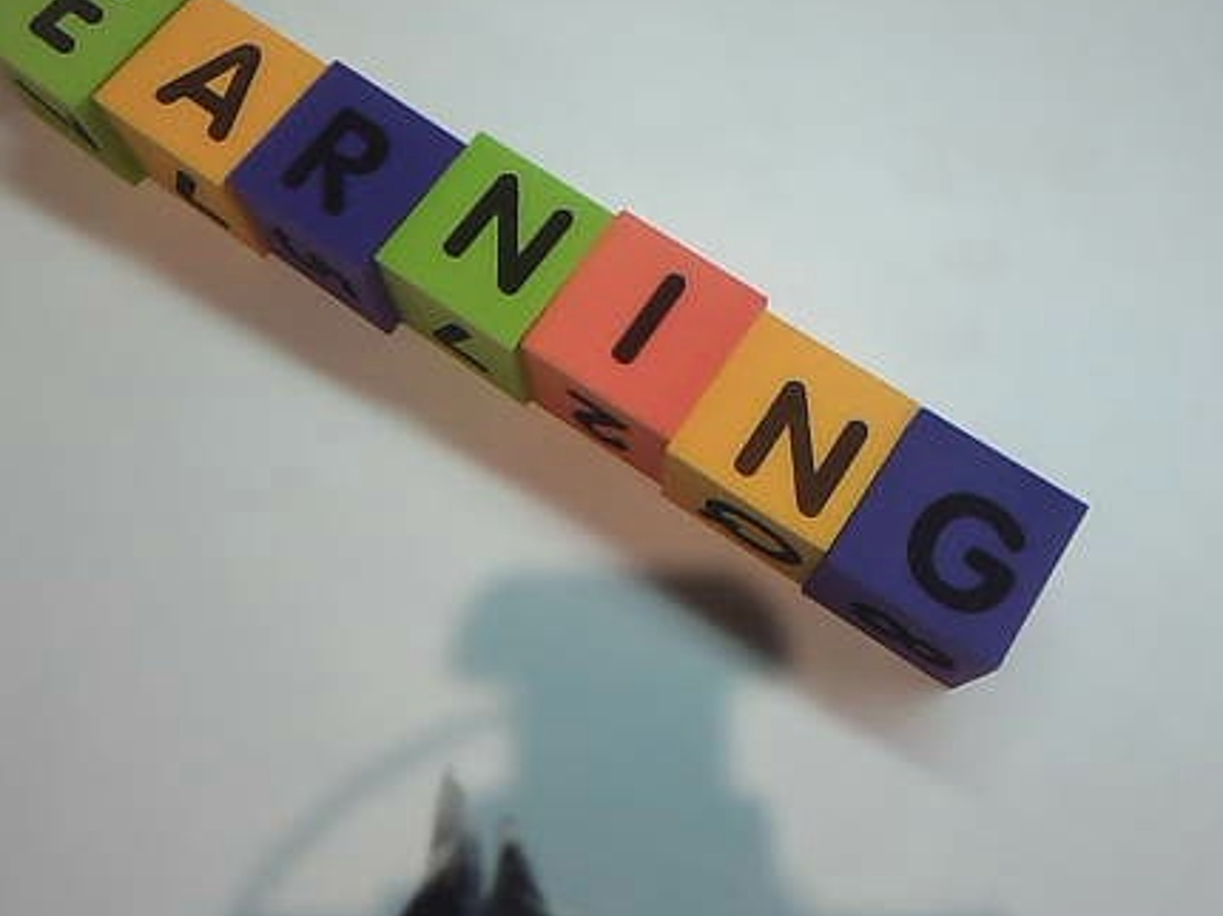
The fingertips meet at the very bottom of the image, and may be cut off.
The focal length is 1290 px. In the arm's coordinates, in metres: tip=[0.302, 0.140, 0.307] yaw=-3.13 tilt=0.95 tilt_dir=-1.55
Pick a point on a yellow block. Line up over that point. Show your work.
Yellow block: at (794, 430)
Going straight down, the gripper lands at: (590, 904)
Error right in the picture ≈ 0.053 m
Error up in the picture ≈ 0.118 m
Picture right, in the arm's axes = (cos(yaw), sin(yaw)) = (cos(-3.13), sin(-3.13)) = (-1.000, -0.012)
Picture up, in the arm's axes = (-sin(yaw), cos(yaw)) = (0.012, -1.000)
Move = error right · picture right + error up · picture up = 0.053 · (-1.000, -0.012) + 0.118 · (0.012, -1.000) = (-0.052, -0.119) m
Goal = tip + move = (0.302, 0.140) + (-0.052, -0.119) = (0.250, 0.021) m
Length of the move = √((-0.052)² + (-0.119)²) = 0.130 m
Lined up already (within 0.02 m)? 0.130 ≥ 0.02, so no
